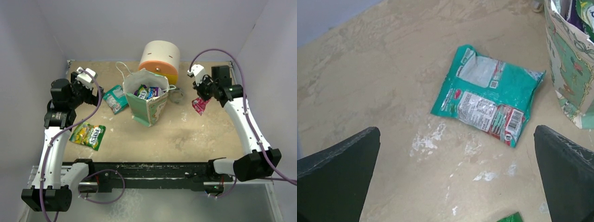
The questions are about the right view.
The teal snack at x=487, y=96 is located 26.9 centimetres from the end effector's fingertips.
